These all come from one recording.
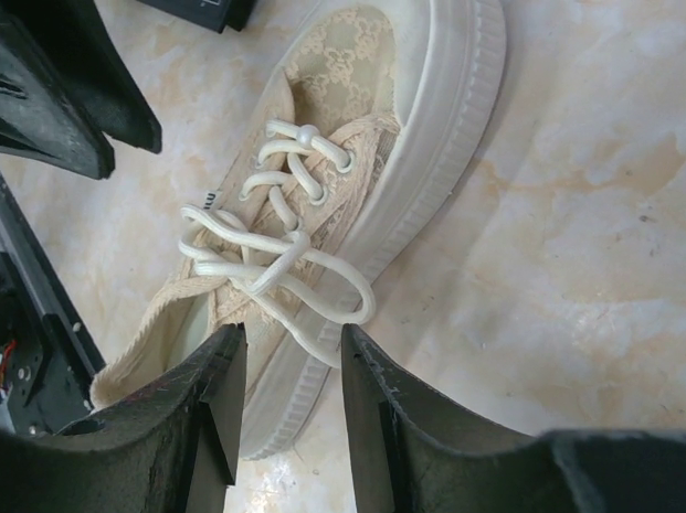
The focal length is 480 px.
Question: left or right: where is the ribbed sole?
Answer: Right.

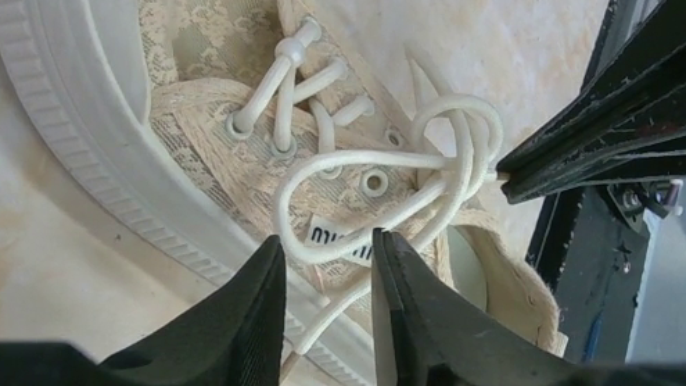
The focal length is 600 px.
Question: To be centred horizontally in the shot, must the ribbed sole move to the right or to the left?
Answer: Right.

